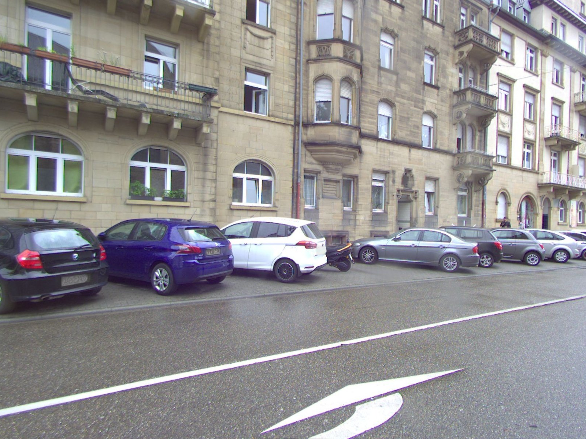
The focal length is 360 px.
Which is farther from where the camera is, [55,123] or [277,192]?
[277,192]

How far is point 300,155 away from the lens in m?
16.4

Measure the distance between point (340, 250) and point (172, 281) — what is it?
5556 mm

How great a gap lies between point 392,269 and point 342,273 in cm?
199

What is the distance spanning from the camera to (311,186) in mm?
17098

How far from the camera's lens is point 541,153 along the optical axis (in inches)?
1132

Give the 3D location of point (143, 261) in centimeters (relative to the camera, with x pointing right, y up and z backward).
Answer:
(-307, -83, -741)

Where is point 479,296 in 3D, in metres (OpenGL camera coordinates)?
(4.10, -1.62, -7.92)

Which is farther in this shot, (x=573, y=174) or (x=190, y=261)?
(x=573, y=174)

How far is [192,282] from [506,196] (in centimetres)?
2506

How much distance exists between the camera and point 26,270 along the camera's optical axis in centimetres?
548

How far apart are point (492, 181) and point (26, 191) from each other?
85.3 ft

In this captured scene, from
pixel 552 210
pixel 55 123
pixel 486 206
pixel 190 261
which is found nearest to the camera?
pixel 190 261

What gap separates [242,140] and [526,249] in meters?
13.0

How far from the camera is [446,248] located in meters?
12.3

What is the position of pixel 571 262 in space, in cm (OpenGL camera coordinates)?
(1274, -191, -1655)

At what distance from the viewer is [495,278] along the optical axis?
1079cm

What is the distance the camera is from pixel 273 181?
1570cm

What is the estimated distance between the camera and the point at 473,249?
12.2 metres

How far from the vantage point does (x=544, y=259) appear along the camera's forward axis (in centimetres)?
1697

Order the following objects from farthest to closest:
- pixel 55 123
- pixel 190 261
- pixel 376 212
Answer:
1. pixel 376 212
2. pixel 55 123
3. pixel 190 261

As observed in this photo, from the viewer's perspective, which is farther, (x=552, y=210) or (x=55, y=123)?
(x=552, y=210)

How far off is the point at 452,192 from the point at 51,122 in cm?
2071
